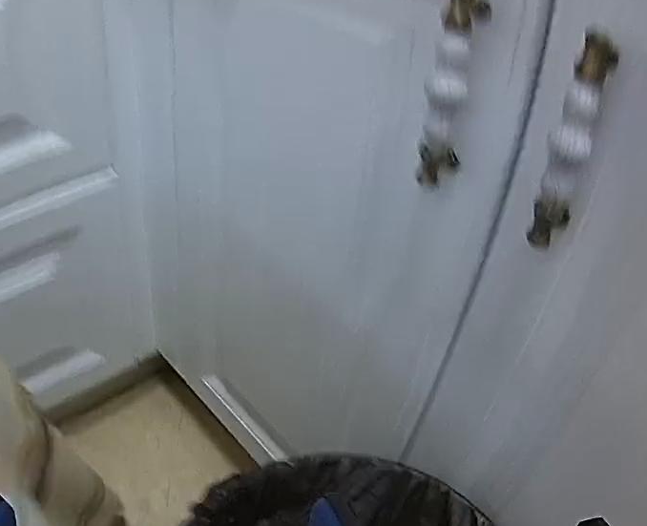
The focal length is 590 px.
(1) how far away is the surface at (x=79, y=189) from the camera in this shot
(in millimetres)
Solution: 595 millimetres.
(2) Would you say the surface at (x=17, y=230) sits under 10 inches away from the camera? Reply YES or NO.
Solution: NO
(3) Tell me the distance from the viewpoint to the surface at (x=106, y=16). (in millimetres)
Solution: Its depth is about 517 millimetres.
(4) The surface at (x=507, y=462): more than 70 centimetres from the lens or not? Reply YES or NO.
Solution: NO
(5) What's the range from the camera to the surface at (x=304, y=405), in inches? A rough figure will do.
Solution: The depth is 23 inches.
